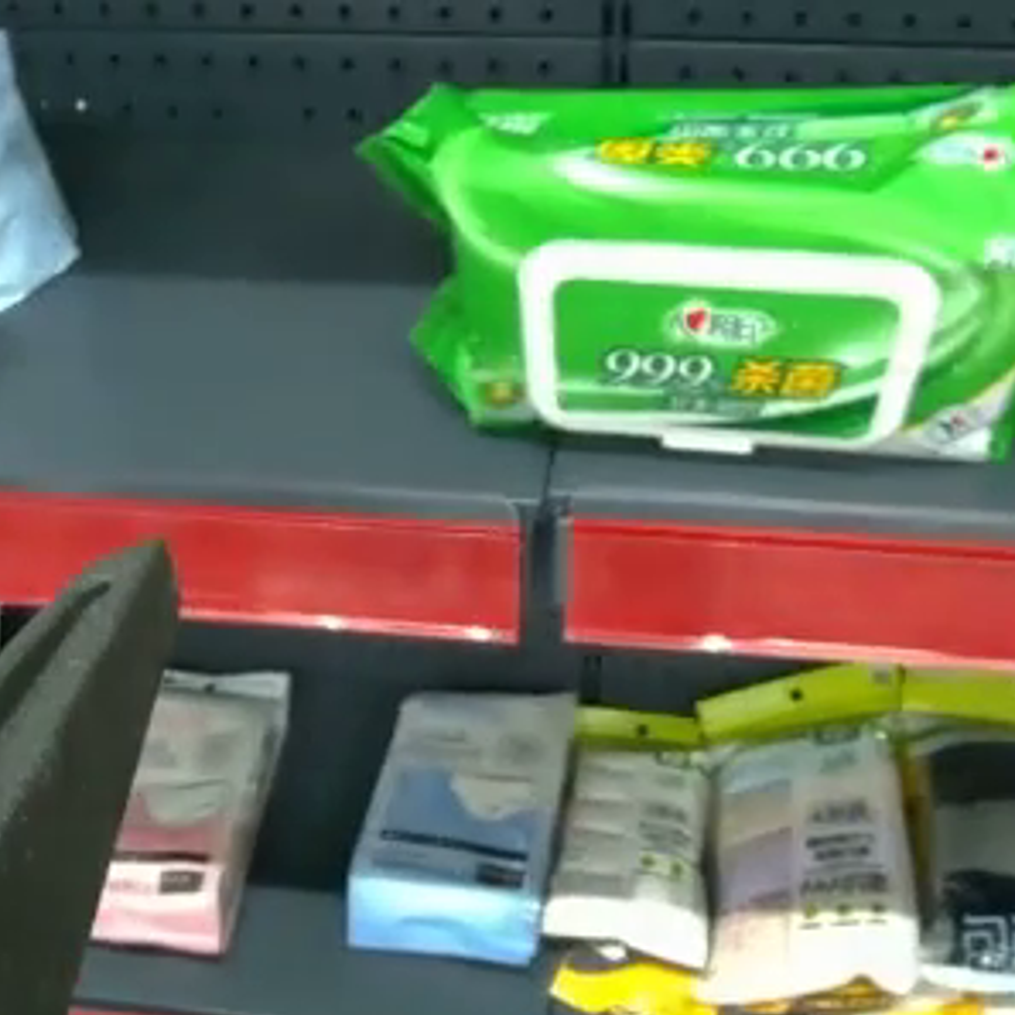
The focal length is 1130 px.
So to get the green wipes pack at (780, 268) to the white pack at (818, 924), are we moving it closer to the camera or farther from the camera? Farther.
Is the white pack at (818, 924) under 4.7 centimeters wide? No.
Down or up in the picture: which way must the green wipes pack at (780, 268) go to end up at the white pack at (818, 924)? Down.
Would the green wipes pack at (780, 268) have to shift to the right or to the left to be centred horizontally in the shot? Left.
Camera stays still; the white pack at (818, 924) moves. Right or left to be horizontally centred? Left.
